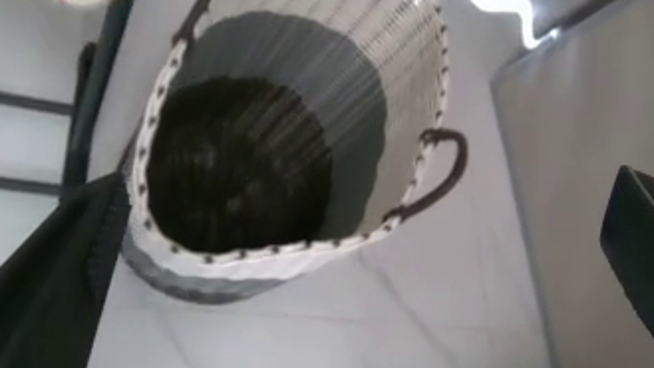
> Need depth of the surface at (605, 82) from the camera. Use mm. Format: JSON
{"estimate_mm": 1347}
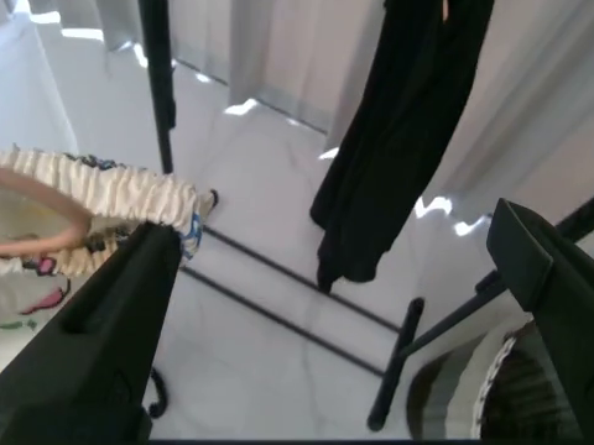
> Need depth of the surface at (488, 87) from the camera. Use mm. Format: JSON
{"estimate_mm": 1084}
